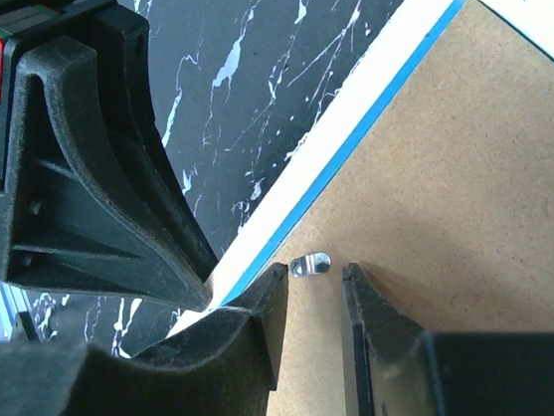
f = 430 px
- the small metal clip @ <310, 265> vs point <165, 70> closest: The small metal clip @ <310, 265>.
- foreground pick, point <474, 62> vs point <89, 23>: Point <474, 62>.
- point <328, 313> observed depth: 160 mm.
